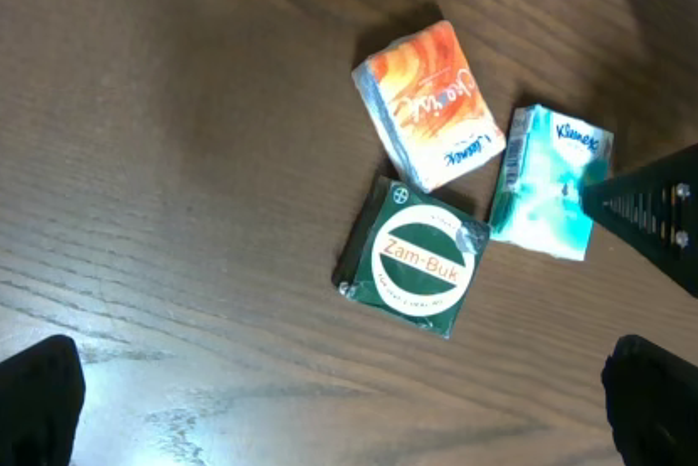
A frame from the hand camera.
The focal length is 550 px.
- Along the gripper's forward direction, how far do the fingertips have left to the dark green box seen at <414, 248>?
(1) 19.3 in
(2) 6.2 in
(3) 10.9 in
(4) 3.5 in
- 2
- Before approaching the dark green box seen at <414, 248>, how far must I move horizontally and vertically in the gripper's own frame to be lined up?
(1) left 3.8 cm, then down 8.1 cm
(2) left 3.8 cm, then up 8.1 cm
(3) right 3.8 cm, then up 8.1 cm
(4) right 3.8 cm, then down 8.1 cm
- 4
